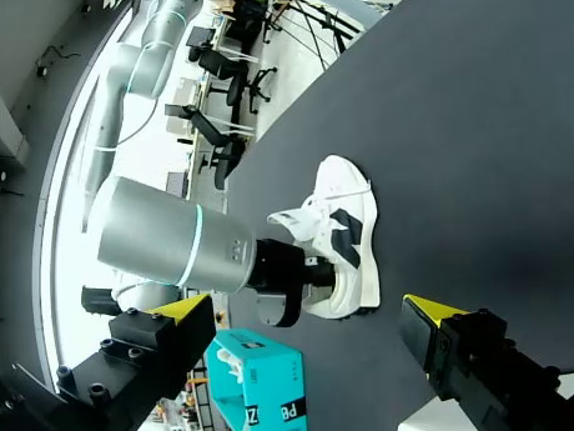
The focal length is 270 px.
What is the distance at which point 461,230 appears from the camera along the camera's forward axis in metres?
0.292

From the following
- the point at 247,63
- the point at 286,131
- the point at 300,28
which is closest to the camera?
the point at 286,131

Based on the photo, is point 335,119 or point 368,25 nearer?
point 335,119

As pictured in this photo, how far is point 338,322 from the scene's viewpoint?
1.600 feet

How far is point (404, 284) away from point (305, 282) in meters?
0.154

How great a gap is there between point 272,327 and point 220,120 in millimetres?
3311

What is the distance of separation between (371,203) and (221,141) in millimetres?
2294

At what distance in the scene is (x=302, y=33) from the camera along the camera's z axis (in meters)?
2.463

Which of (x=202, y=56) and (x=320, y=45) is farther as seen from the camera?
(x=202, y=56)

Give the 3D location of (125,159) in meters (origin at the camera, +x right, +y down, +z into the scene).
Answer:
(-2.202, -0.716, 3.028)

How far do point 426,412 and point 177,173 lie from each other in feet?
11.263

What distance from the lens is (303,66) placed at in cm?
232.8

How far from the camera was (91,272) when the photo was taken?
8.361 feet

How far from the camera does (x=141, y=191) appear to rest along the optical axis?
23.9 cm

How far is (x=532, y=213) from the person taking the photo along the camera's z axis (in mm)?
204

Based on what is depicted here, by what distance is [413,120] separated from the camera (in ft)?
1.213

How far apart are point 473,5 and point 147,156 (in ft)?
12.182

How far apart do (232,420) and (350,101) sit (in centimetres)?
94.2

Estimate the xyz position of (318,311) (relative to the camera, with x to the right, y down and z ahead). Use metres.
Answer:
(0.049, 0.154, 0.400)

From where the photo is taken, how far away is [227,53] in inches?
148.97

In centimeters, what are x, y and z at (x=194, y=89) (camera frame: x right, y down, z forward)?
(-152.8, -198.2, 369.4)

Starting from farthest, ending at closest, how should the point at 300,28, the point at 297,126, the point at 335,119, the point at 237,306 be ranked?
1. the point at 300,28
2. the point at 237,306
3. the point at 297,126
4. the point at 335,119

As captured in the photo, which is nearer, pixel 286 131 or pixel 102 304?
pixel 286 131
